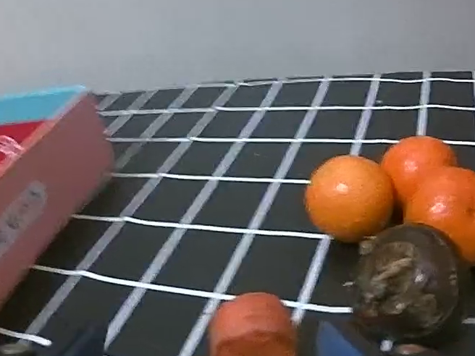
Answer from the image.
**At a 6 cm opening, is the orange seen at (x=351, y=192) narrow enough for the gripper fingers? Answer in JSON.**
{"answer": true}

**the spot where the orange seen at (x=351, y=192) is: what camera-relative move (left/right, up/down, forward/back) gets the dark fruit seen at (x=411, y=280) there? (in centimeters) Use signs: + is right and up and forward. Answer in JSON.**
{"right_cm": -0.9, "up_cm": 3.2, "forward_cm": 5.0}

